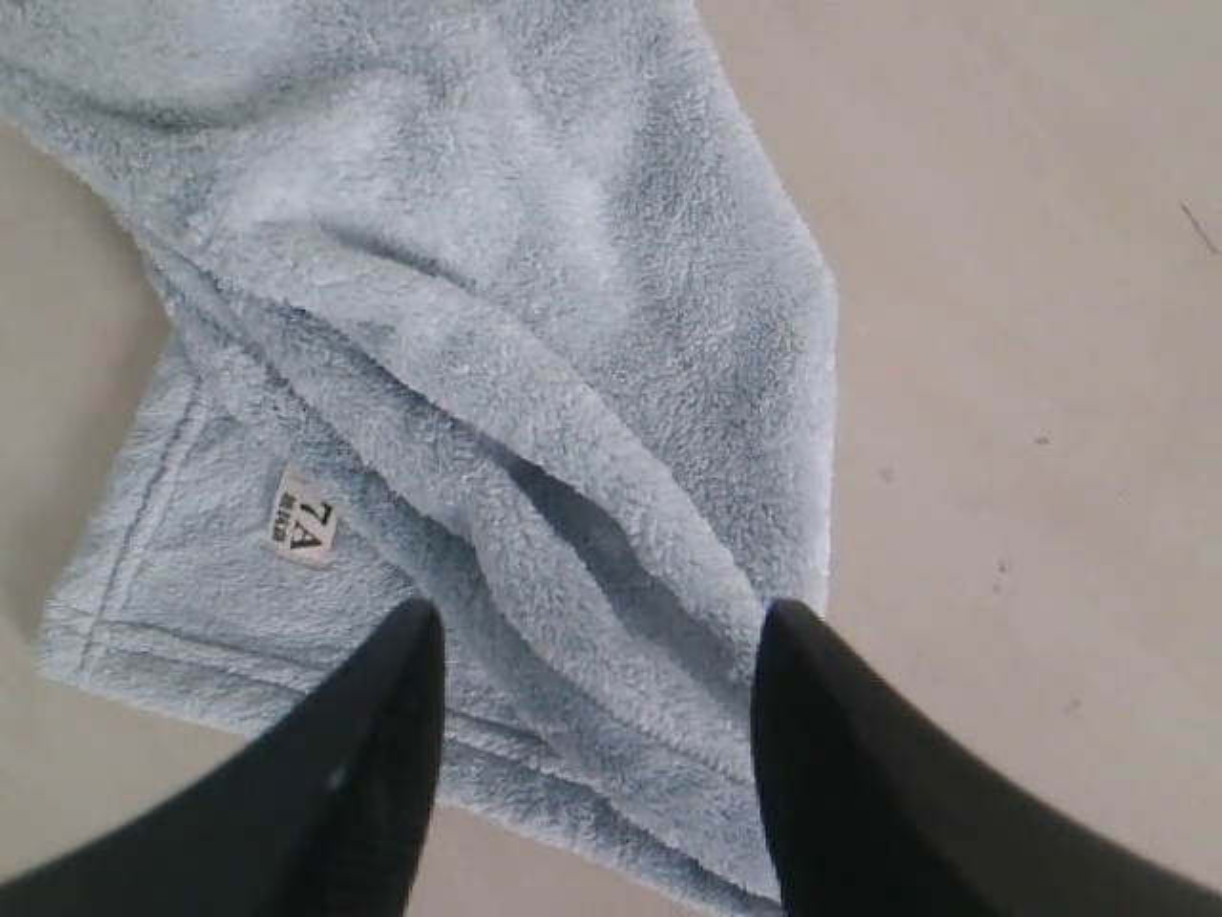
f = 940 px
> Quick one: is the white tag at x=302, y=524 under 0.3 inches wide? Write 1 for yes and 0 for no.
0
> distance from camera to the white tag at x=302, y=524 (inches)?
Around 10.9 inches.
